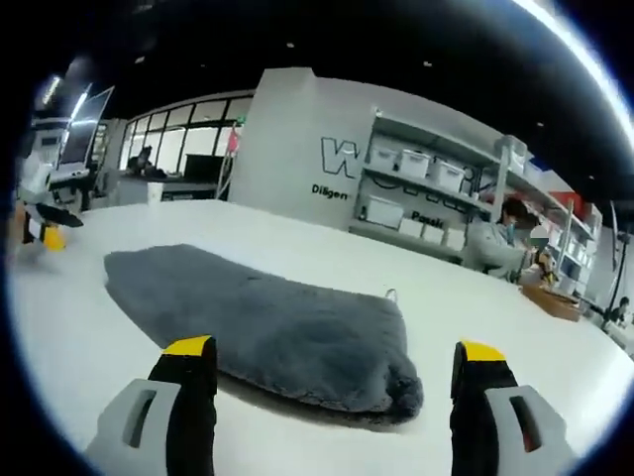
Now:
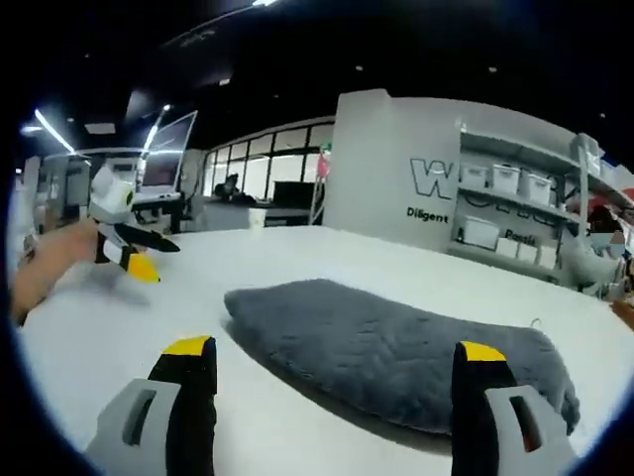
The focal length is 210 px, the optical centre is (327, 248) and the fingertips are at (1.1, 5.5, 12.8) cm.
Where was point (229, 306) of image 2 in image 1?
[107, 268]
